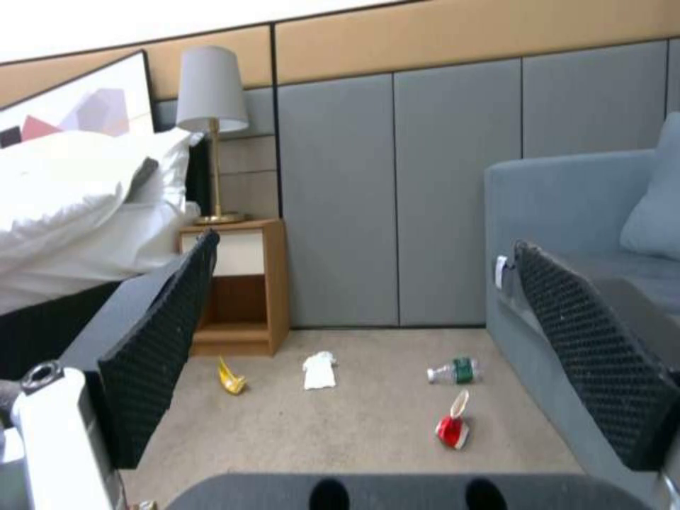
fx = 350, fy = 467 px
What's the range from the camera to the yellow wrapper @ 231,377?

That's 1.23 m.

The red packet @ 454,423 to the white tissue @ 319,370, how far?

I get 0.56 m.

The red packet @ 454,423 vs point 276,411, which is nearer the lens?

The red packet @ 454,423, I think.

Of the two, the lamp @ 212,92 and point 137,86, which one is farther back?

Looks like point 137,86.

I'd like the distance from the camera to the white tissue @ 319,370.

I'd say 1.29 m.

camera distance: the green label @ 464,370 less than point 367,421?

no

